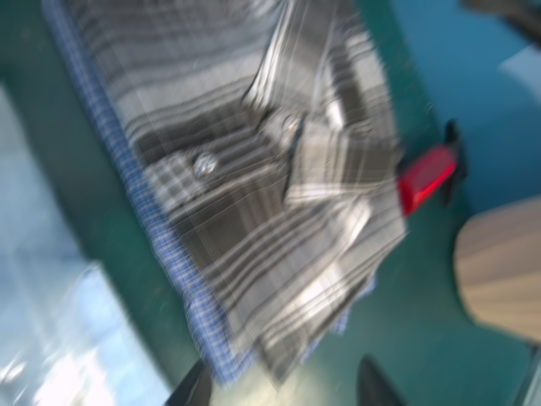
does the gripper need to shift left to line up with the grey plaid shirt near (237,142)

Yes

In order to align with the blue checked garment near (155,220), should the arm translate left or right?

left

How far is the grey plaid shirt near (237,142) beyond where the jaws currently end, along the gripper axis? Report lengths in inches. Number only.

4.3

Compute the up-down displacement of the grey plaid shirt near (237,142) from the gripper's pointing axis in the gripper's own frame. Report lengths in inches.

up 1.5

